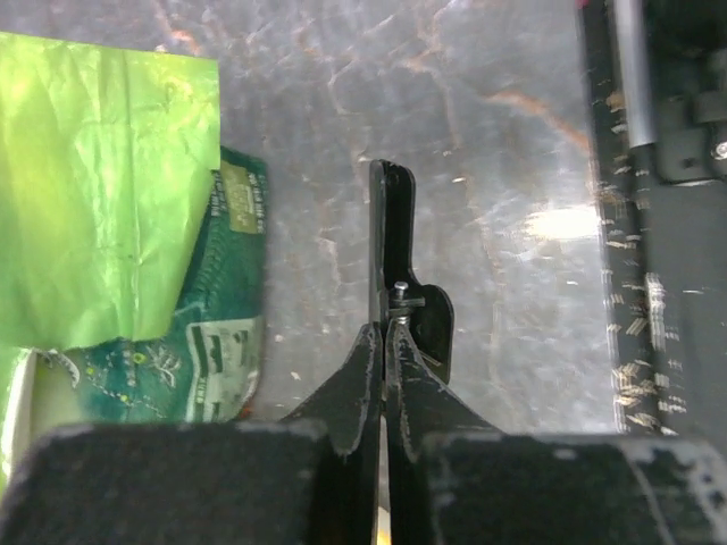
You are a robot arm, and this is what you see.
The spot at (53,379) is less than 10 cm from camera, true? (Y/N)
N
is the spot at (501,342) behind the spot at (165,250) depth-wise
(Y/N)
Y
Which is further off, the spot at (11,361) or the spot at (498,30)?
the spot at (498,30)
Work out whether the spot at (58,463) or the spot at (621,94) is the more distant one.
the spot at (621,94)
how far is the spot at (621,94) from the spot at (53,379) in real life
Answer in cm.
34.1 cm
